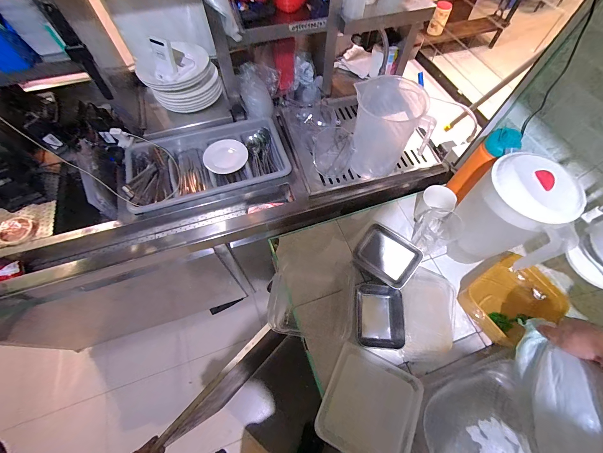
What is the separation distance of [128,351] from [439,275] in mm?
1540

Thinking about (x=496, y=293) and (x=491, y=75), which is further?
(x=491, y=75)

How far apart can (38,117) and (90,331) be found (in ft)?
3.379

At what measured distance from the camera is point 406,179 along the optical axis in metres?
0.904

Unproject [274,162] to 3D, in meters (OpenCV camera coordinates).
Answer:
(-0.094, -0.227, 0.920)

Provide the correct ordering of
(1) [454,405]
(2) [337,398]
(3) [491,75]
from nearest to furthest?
(2) [337,398] → (1) [454,405] → (3) [491,75]

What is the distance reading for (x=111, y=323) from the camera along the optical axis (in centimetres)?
134.4

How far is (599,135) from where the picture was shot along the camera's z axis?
0.469 metres

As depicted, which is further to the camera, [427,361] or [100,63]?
[100,63]

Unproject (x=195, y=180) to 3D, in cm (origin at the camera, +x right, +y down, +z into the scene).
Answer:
(-36.7, -15.9, 90.7)

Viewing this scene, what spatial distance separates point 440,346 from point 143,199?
931 mm

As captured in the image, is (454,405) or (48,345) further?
(48,345)

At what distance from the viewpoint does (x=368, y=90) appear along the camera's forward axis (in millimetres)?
776

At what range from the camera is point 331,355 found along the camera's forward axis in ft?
1.934

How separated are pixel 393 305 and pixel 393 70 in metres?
0.962

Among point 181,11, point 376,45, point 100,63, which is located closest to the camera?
point 100,63

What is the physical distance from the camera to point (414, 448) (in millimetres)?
521

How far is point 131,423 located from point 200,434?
15.13 inches

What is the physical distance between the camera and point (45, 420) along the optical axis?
127.4 centimetres

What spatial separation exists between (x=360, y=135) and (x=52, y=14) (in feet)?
2.727

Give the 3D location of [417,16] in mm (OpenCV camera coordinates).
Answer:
(405, -730, 907)

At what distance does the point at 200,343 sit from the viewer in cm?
137.0

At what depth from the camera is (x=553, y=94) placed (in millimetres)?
503
